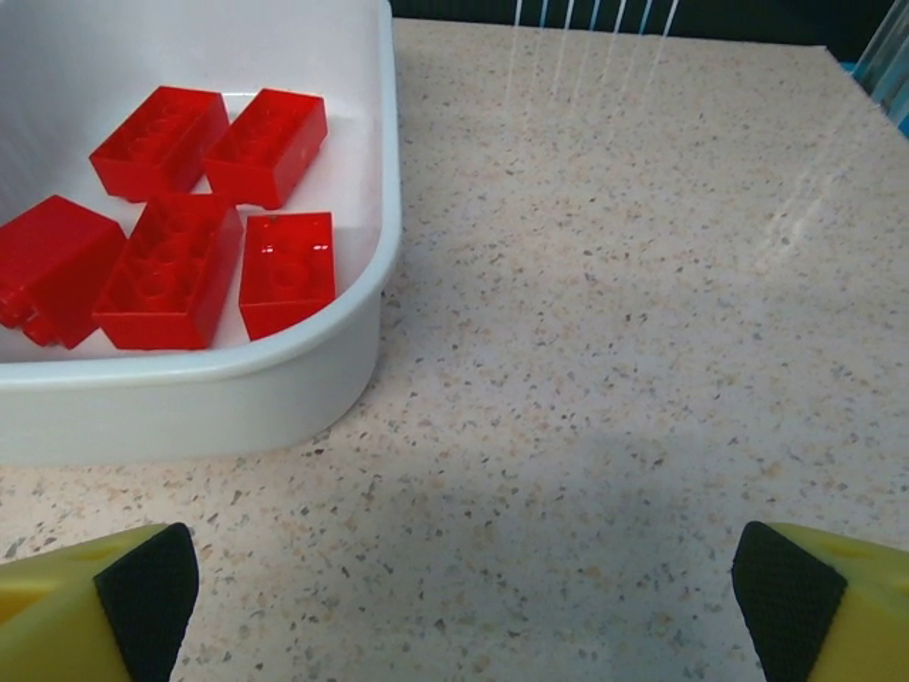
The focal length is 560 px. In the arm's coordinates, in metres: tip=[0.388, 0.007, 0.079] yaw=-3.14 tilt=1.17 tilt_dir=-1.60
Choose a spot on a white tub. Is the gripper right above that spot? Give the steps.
White tub: pixel (213, 405)
Where the gripper would land: (445, 649)
Offset right in the picture ~ -0.060 m
Offset up in the picture ~ 0.044 m
Picture right, in the arm's axes = (cos(yaw), sin(yaw)) = (cos(-3.14), sin(-3.14)) = (-1.000, -0.002)
Picture up, in the arm's axes = (-sin(yaw), cos(yaw)) = (0.002, -1.000)
Move = offset right * picture right + offset up * picture up = -0.060 * (-1.000, -0.002) + 0.044 * (0.002, -1.000) = (0.060, -0.044) m
New position = tip + move = (0.388, 0.007) + (0.060, -0.044) = (0.448, -0.037) m
Length of the move = sqrt(0.060**2 + (-0.044)**2) = 0.074 m
Lined up (within 0.02 m)? 0.074 >= 0.02, so no
